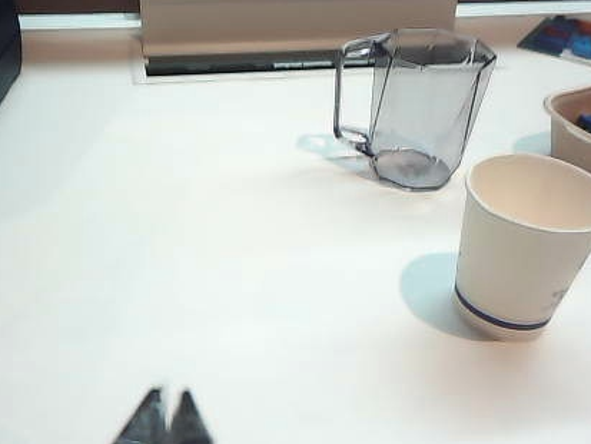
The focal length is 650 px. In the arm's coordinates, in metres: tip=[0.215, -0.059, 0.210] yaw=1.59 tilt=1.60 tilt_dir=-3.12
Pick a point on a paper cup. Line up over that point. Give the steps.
Paper cup: pixel (538, 212)
Going straight down, the gripper lands: below the picture
Gap right in the picture ≈ 0.184 m
Gap up in the picture ≈ 0.257 m
Picture right, in the arm's axes = (cos(yaw), sin(yaw)) = (cos(1.59), sin(1.59)) = (-0.019, 1.000)
Picture up, in the arm's axes = (-sin(yaw), cos(yaw)) = (-1.000, -0.019)
Move = gap right × picture right + gap up × picture up = 0.184 × (-0.019, 1.000) + 0.257 × (-1.000, -0.019) = (-0.260, 0.179) m
New position = tip + move = (0.215, -0.059) + (-0.260, 0.179) = (-0.045, 0.120) m
Length of the move = √((-0.260)² + 0.179²) = 0.316 m
Already lined up (within 0.02 m)? 0.316 ≥ 0.02, so no
